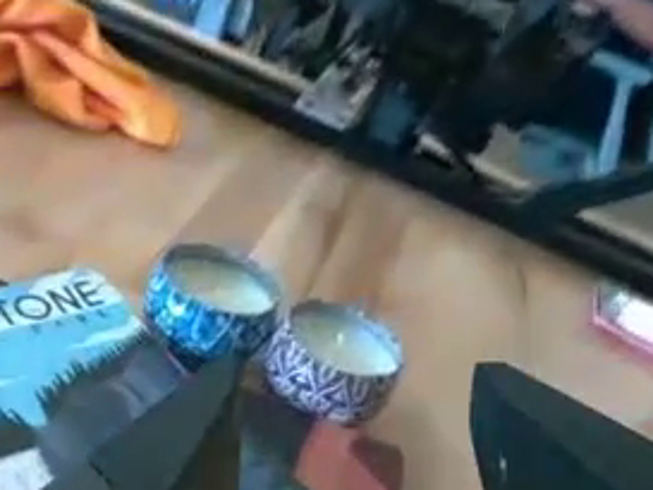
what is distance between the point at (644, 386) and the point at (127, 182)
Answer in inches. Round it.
14 in
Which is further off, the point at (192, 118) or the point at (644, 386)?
The point at (192, 118)
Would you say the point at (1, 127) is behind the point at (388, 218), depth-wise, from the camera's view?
No
